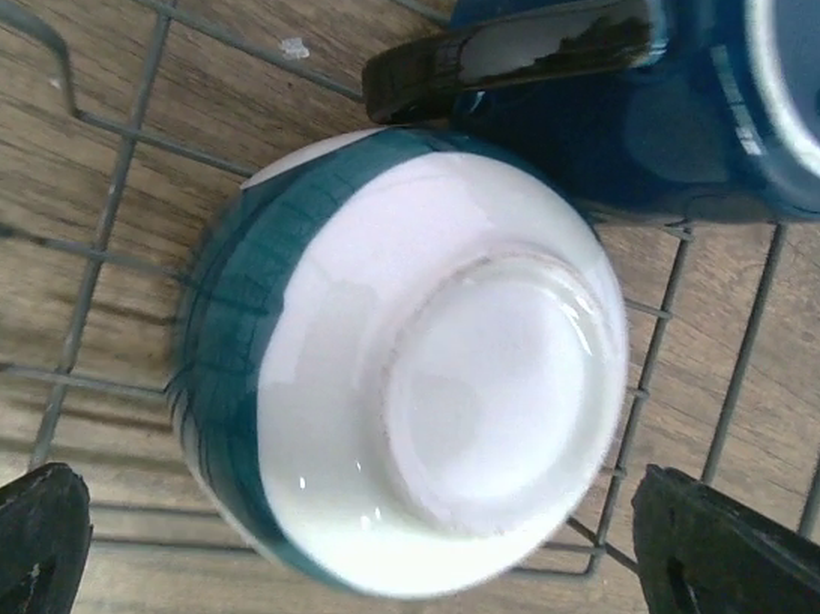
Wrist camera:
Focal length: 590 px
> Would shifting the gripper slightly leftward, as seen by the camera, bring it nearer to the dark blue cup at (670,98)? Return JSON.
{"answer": "no"}
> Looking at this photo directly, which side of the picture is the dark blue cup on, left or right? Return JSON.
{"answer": "right"}
